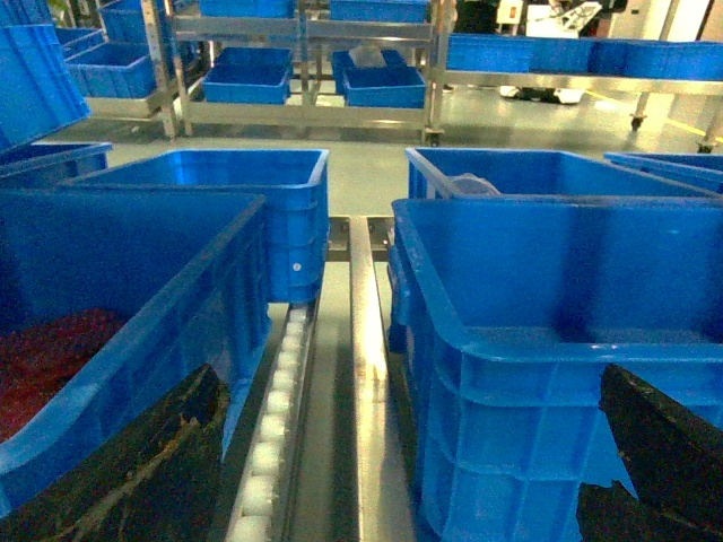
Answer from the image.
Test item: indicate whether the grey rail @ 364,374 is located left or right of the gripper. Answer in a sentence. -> In the photo, the grey rail @ 364,374 is found to the left of the gripper.
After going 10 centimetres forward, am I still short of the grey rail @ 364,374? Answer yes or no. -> Yes.
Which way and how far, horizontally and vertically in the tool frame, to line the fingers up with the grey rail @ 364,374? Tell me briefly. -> Move 1.7 centimetres left and 26.0 centimetres down.
